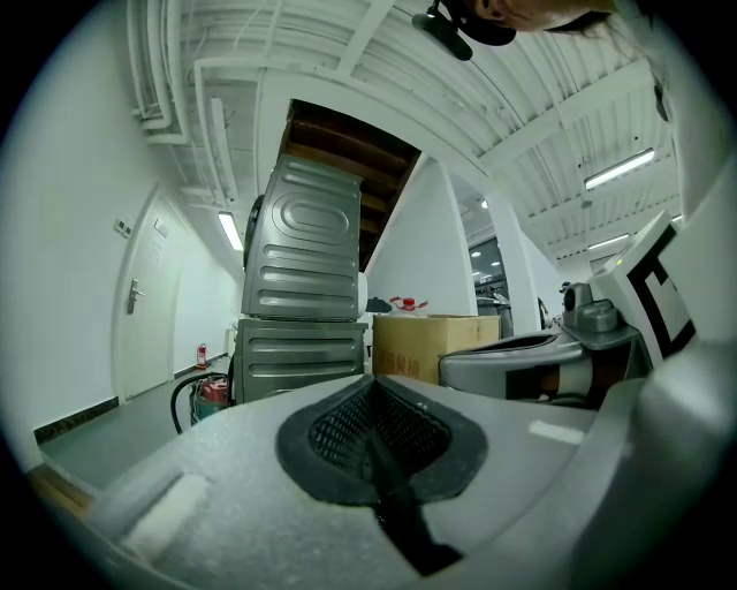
- Compute the depth of the cardboard box at <432, 345> in camera coordinates. Tell me briefly.
- That's 0.65 meters.
- Of the spot at <371, 130> and the spot at <240, 213>, which one is farther from the camera? Tell me briefly.
- The spot at <240, 213> sits farther back.
- Estimate, in the real 3D scene, the distance from the spot at <371, 130> to the spot at <222, 262>. Tell me briefly.
- Looks like 3.58 meters.
- What's the straight distance from the spot at <435, 310> over to the cardboard box at <432, 345>? Tell me briefly.
- My estimate is 0.72 meters.
- If I'm looking through this camera, how far away is the spot at <317, 172>? Tell me briefly.
- Around 0.76 meters.
- Give me the range from the camera to the spot at <222, 262>. Tell me briefly.
- 2.90 meters or so.
